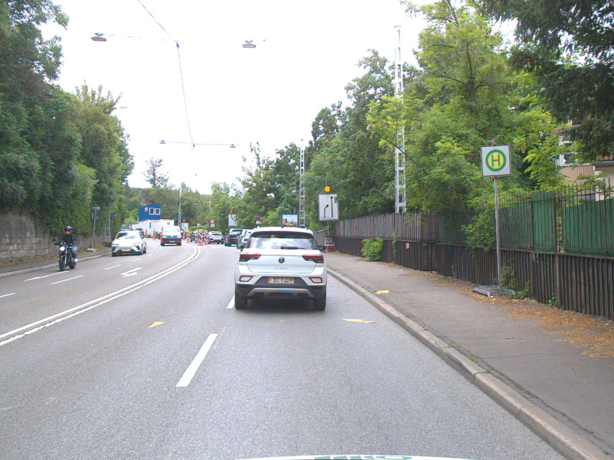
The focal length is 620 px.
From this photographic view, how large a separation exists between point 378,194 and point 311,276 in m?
22.1

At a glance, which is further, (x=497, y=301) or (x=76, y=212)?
(x=76, y=212)

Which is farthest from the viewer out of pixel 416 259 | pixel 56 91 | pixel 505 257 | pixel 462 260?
pixel 56 91

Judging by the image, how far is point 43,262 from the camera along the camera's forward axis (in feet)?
96.5

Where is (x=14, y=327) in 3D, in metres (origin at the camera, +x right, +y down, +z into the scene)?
(-4.62, 1.48, 10.01)

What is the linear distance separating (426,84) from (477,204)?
503 centimetres

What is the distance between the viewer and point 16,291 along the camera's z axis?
17.1 metres

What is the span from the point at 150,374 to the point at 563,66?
243 inches

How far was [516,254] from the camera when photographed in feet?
40.9

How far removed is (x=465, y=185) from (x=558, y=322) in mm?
6738

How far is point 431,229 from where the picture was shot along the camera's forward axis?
2062cm

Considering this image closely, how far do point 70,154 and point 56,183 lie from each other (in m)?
2.11

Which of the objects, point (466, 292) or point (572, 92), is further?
point (466, 292)

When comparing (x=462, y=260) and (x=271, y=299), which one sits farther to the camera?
(x=462, y=260)

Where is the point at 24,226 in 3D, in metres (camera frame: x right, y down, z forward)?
(-13.06, -0.17, 29.27)

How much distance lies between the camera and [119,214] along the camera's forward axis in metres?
58.5

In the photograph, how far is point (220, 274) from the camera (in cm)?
2174

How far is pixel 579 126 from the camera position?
299 inches

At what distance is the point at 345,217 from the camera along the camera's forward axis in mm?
40255

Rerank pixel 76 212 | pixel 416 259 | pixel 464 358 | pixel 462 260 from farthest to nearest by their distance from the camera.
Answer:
pixel 76 212, pixel 416 259, pixel 462 260, pixel 464 358

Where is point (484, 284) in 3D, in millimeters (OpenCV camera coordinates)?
(4201, 1232, 14549)

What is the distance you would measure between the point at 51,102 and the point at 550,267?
998 inches

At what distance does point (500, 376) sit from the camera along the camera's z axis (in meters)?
6.25
